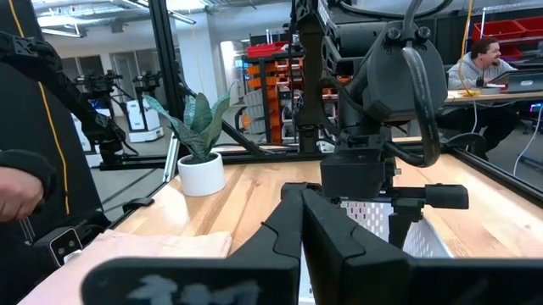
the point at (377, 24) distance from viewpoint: 0.30m
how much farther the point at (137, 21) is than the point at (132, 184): 1.41m
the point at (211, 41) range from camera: 4.56m
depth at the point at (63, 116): 2.11m
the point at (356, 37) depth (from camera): 0.30m
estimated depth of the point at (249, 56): 2.69m
